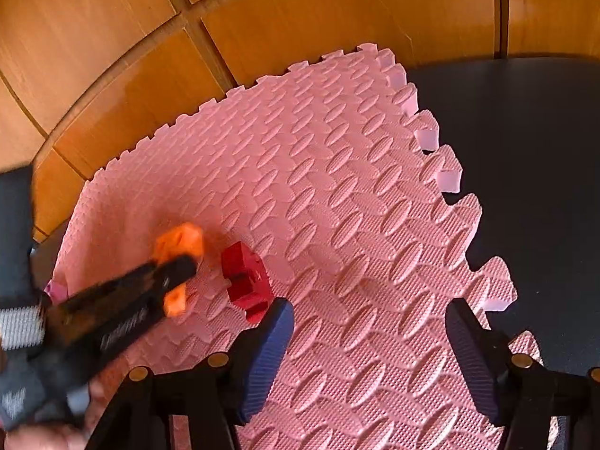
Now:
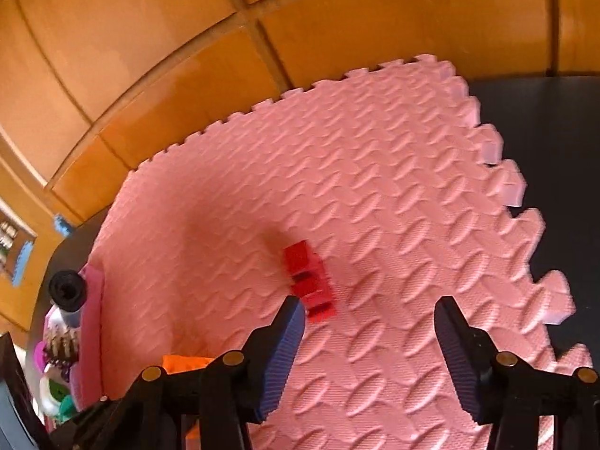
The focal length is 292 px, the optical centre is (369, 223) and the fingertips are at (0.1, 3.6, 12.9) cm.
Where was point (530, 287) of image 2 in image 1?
[469, 275]
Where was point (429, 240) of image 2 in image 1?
[363, 233]
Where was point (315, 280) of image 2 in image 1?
[251, 280]
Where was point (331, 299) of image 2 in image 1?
[270, 298]
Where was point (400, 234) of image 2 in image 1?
[335, 229]
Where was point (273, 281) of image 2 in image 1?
[216, 283]
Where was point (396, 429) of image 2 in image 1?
[343, 424]
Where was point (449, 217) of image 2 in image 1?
[385, 208]
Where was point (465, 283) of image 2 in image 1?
[401, 275]
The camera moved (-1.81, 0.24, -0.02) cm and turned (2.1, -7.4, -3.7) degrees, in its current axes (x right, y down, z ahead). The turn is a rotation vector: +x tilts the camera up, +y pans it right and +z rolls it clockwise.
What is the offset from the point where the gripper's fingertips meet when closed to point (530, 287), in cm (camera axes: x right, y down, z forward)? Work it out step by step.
Match in image 1: (469, 275)
Lens distortion: too large to triangulate
Depth by eye ≈ 14.3 cm
Right of the camera ≈ 9.0 cm
Down from the camera ≈ 3.6 cm
From the fingertips = (right, down, depth) − fingertips = (9.0, 3.6, 14.3) − (0.1, 3.6, 12.9) = (8.9, 0.0, 1.4) cm
Would the fingertips close on that exact spot? no
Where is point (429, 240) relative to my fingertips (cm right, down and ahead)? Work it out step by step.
Match in image 1: (363, 233)
Lens distortion: small
With the camera's turn undone = (363, 233) rotated by (-2.1, 7.4, 3.7) degrees = (400, 245)
Disparity in x = 400 − 429 = -29 px
Pixels from centre = 400 − 369 = 31 px
Depth = (focal length × move right − pixels from centre × move ahead) ÷ disparity = (292 × (-1.81) − 31 × (-0.02)) ÷ (-29) = (-528.52 − (-0.62)) ÷ (-29) = -527.9 ÷ (-29) = 18.2 cm
Right of the camera = (x − centre x) × depth ÷ focal length = (429 − 369) × 18.2 ÷ 292 = 3.7 cm
Down from the camera = (y − centre y) × depth ÷ focal length = (240 − 223) × 18.2 ÷ 292 = 1.1 cm
From the fingertips = (right, down, depth) − fingertips = (3.7, 1.1, 18.2) − (0.1, 3.6, 12.9) = (3.6, -2.5, 5.3) cm
Would the fingertips close on that exact spot? no
